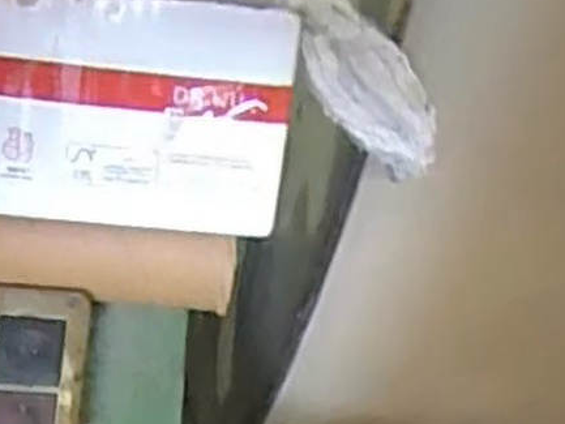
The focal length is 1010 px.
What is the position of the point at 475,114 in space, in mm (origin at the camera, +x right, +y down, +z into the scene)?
(91, -46, 479)

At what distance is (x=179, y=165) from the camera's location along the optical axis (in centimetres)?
35.9

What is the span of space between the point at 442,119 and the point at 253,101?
16.1 centimetres

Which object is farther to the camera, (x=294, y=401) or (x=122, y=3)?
(x=294, y=401)

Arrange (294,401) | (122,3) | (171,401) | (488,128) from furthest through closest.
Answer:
(294,401)
(488,128)
(171,401)
(122,3)

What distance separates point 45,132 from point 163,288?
0.290 ft

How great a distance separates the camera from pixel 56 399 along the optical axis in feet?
1.212

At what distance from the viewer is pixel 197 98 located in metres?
0.346

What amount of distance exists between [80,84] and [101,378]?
13.3 cm

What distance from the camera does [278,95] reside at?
35.5 centimetres

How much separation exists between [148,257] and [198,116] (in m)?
0.065

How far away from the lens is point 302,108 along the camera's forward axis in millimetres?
555

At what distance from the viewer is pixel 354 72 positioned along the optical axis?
374 mm

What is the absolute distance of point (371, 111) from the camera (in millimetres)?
398

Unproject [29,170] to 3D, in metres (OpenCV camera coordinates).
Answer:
(-0.088, -0.015, 0.349)

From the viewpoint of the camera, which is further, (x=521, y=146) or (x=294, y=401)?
(x=294, y=401)

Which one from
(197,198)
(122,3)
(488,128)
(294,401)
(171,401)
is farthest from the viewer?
(294,401)

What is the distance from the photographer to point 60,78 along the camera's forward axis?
0.342 metres

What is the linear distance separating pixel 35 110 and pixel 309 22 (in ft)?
0.327

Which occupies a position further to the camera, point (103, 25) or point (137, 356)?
point (137, 356)

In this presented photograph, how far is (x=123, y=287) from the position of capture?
0.404 m

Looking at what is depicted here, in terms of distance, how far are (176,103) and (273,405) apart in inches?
12.99

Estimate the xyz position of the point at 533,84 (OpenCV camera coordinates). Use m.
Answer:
(0.116, -0.059, 0.468)
